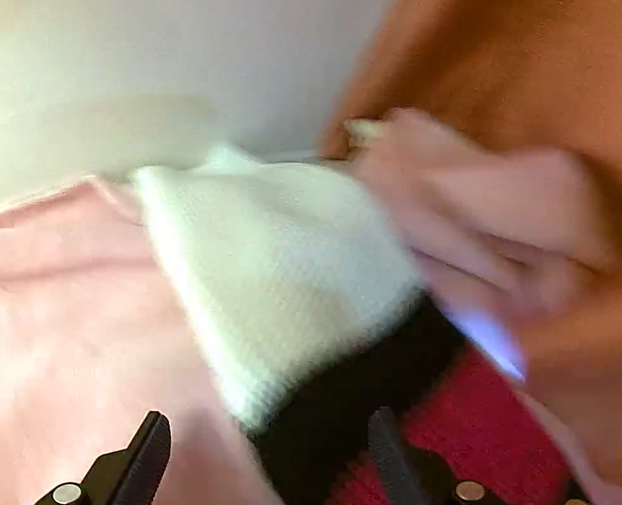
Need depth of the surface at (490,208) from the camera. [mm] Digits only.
195
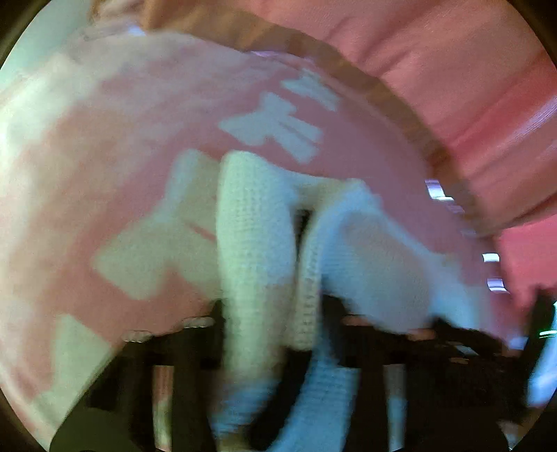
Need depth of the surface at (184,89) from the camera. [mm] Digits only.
167
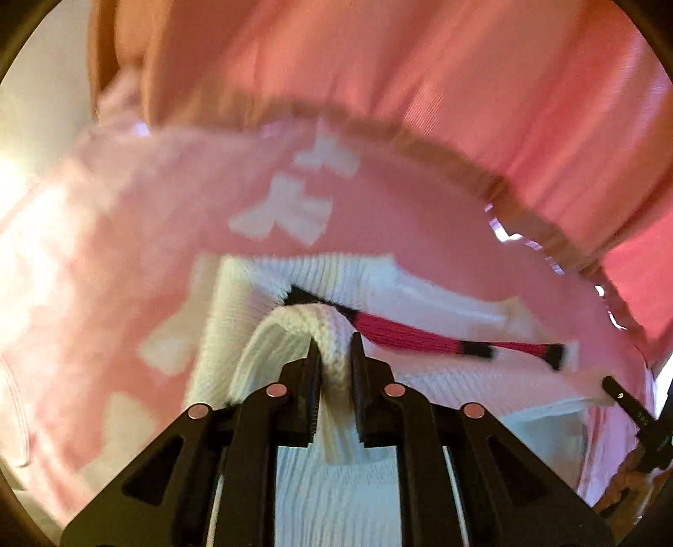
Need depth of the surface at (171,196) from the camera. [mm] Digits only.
235
